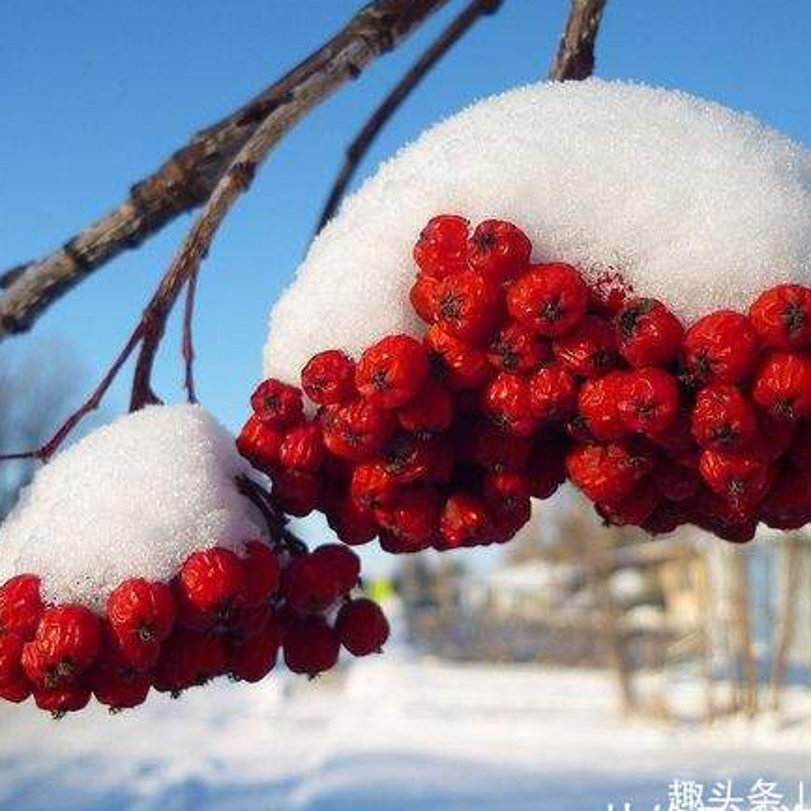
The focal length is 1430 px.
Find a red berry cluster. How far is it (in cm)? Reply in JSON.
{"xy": [592, 407], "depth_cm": 16.8}
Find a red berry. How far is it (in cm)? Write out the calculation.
Location: (609, 467)
Edges: (570, 476), (654, 457)
Apparent size = √((654 - 570)² + (476 - 457)²) = 86 px
Real size ≈ 1.0 cm
Distance from the camera = focal length · real size / apparent size = 1430 · 1.0 / 86 = 16.6 cm
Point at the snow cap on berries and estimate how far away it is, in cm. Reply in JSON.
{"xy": [602, 214], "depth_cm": 17.5}
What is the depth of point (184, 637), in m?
0.189
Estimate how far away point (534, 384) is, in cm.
16.9
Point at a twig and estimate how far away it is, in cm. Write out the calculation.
Location: (188, 338)
Edges: (188, 401), (197, 265)
Apparent size = √((197 - 188)² + (401 - 265)²) = 136 px
Real size ≈ 2.1 cm
Distance from the camera = focal length · real size / apparent size = 1430 · 2.1 / 136 = 22.1 cm
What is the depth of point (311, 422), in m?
0.186
